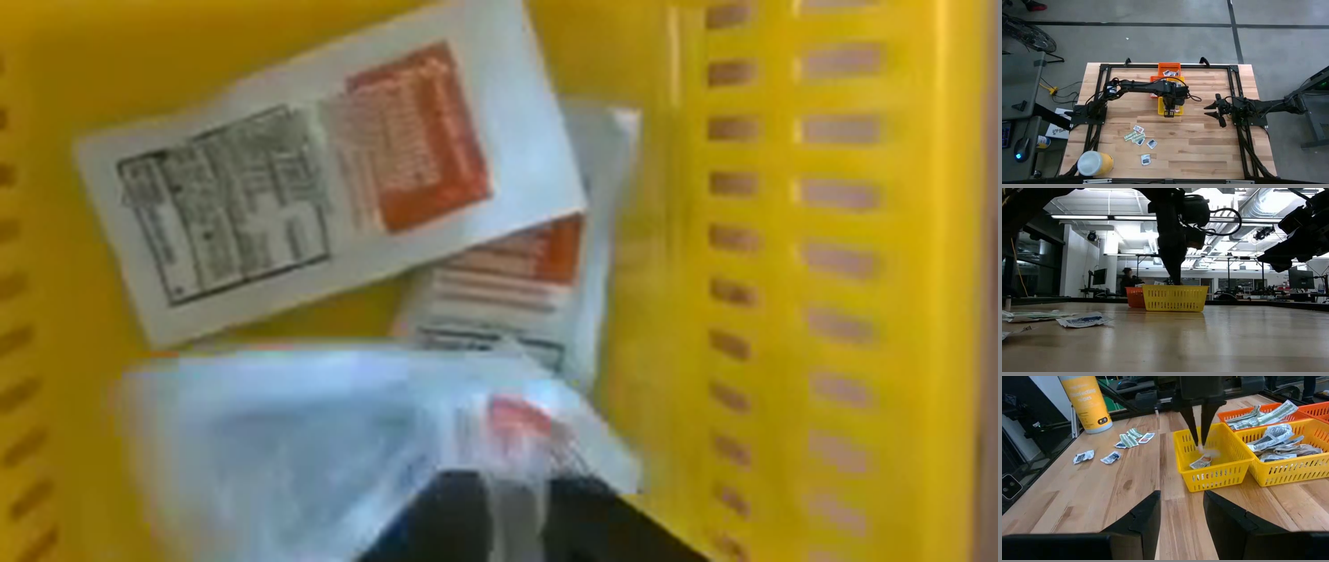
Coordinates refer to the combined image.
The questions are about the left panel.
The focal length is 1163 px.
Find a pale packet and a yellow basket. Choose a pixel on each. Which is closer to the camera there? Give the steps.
Pale packet: at (284, 467), depth: about 15.7 cm
Yellow basket: at (835, 230), depth: about 12.4 cm
Comparison: 12.4 < 15.7
Answer: yellow basket
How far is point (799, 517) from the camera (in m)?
0.138
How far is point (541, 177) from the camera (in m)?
0.150
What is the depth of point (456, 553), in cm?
8.7
